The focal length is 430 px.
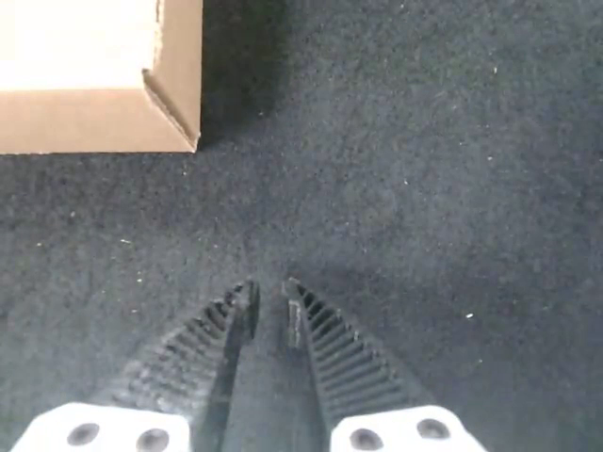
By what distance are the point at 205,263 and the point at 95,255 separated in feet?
0.12

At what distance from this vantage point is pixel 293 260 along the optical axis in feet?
0.47

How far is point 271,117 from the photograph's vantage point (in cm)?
14.8

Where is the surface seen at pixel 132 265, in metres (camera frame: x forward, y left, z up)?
(0.144, 0.055, -0.015)

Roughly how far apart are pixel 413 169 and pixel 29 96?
112 mm

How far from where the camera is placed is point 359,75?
14.9 centimetres

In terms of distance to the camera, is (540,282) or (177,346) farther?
(540,282)

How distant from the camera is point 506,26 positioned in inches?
5.94

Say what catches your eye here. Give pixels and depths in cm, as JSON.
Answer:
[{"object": "box", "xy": [103, 117], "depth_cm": 11.0}]

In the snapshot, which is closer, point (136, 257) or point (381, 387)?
point (381, 387)

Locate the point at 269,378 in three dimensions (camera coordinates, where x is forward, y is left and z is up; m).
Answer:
(0.140, 0.009, -0.051)

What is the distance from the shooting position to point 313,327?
0.354 feet

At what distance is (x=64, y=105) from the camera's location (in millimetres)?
102

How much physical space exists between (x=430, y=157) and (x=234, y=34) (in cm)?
8.1

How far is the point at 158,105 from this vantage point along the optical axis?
0.10 m

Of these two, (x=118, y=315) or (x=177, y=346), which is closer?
(x=177, y=346)

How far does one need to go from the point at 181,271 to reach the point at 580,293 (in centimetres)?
13.2

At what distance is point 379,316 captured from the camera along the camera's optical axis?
142mm
